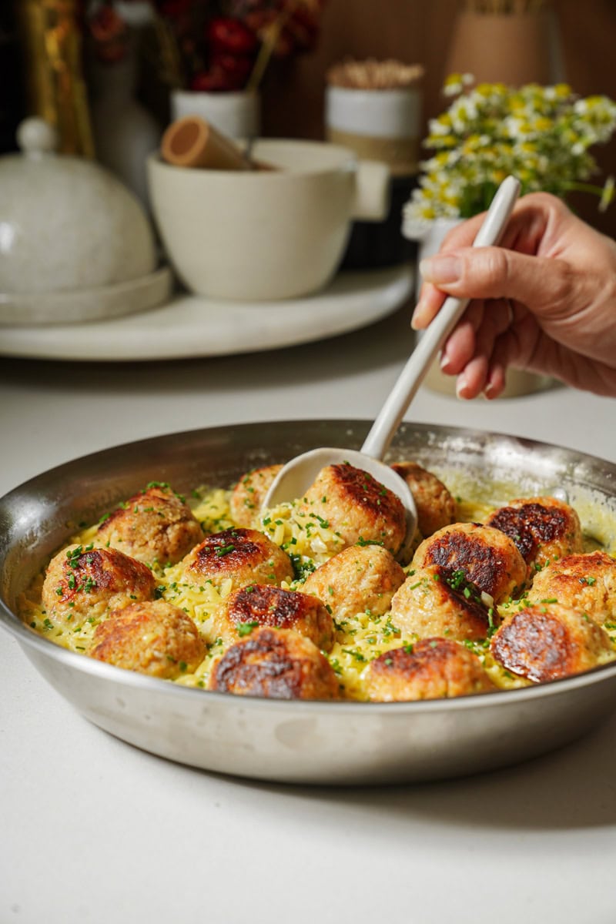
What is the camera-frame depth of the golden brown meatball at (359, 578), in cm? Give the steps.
Opposite edges: (332, 616), (392, 555)
Physical size across the line of sight: about 3.5 cm
Size in pixels = sqrt((392 - 332)^2 + (616 - 555)^2) = 86 px
Focal length: about 1370 px
Distance from the camera = focal length * physical size / size in pixels = 1370 * 3.5 / 86 = 55.8 cm
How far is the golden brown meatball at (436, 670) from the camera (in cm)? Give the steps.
Opposite edges: (363, 679), (483, 667)
Physical size across the line of sight: about 4.2 cm
Size in pixels = sqrt((483 - 363)^2 + (679 - 667)^2) = 121 px
Distance from the camera = focal length * physical size / size in pixels = 1370 * 4.2 / 121 = 47.6 cm
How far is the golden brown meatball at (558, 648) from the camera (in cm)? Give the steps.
Opposite edges: (494, 657), (601, 627)
Physical size across the line of sight: about 4.1 cm
Size in pixels = sqrt((601 - 494)^2 + (657 - 627)^2) = 111 px
Distance from the camera = focal length * physical size / size in pixels = 1370 * 4.1 / 111 = 50.6 cm
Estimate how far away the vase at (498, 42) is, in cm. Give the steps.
Opposite edges: (446, 66), (564, 66)
Physical size across the line of sight: about 8.9 cm
Size in pixels = 564 - 446 = 118 px
Distance from the camera = focal length * physical size / size in pixels = 1370 * 8.9 / 118 = 103.3 cm
